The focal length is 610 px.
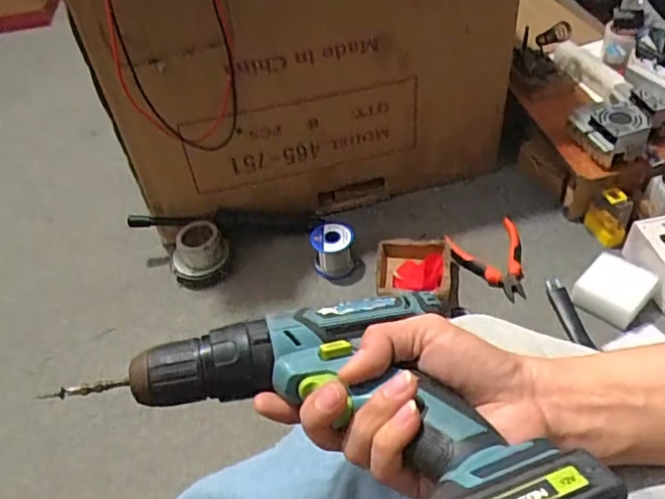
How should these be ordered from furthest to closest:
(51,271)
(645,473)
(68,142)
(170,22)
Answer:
(68,142), (51,271), (170,22), (645,473)

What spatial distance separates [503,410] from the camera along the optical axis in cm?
32.5

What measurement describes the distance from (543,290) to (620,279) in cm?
10.8

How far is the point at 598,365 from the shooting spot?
1.134ft

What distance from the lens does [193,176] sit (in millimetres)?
951

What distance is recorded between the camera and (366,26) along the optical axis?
868mm

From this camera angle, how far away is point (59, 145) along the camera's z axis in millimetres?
1268

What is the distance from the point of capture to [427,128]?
1.045m

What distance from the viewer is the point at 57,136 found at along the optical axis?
50.41 inches

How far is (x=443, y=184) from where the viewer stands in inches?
41.87

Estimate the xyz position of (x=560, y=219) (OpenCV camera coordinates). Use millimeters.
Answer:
(372, -48, 994)

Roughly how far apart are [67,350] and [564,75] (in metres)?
0.947

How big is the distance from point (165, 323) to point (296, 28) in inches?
19.04

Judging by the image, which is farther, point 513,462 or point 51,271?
point 51,271

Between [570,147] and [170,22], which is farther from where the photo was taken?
[570,147]

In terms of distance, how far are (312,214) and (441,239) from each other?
0.231 m

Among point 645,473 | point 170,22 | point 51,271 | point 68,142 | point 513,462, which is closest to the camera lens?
point 513,462

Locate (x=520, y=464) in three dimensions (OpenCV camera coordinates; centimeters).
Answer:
(8.2, 9.3, 26.5)

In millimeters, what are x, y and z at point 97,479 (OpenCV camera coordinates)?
(-291, 285, 755)

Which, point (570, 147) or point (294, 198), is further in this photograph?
point (294, 198)

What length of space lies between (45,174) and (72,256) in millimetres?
282

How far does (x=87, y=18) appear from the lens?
743 mm

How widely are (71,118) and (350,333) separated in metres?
1.109
